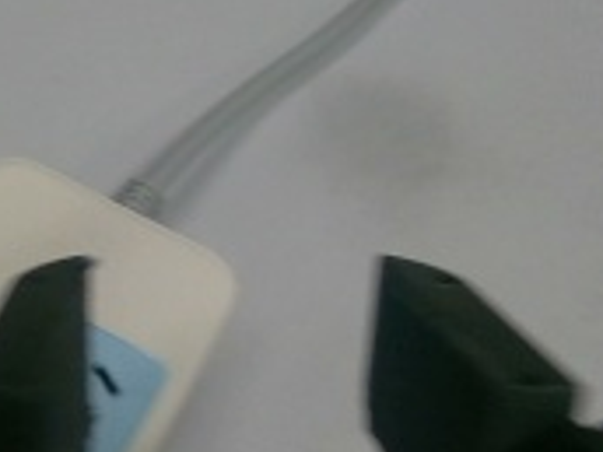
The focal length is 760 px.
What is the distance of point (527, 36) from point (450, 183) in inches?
3.82

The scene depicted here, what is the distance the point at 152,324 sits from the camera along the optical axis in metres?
0.164

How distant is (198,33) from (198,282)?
128 mm

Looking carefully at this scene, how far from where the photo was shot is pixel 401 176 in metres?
0.259

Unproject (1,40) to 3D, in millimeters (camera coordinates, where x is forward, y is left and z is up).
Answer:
(242, 99, 62)

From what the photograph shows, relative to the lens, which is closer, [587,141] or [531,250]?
[531,250]

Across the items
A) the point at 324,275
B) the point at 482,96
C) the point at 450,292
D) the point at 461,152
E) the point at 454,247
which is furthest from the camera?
the point at 482,96

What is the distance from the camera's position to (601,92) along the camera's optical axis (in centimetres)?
31.9

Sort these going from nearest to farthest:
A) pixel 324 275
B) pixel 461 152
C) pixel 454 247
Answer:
1. pixel 324 275
2. pixel 454 247
3. pixel 461 152

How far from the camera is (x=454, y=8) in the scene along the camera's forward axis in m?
0.325

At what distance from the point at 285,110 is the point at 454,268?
7.5 cm

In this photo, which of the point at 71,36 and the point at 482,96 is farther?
the point at 482,96

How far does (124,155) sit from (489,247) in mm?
117

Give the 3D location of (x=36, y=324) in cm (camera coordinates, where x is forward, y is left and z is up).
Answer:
(8.0, 2.9, -1.1)

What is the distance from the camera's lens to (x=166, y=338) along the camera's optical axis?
0.534 ft

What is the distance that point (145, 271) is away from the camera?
0.561 ft

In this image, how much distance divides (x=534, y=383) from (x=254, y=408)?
126mm

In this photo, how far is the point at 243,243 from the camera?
0.732ft

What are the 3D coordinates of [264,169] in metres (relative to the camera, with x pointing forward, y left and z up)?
(0.243, 0.012, 0.017)

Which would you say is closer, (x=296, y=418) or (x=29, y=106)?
(x=296, y=418)

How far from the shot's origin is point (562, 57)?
32.5cm

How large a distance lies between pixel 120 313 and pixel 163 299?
1.1 cm

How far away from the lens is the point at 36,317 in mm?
82
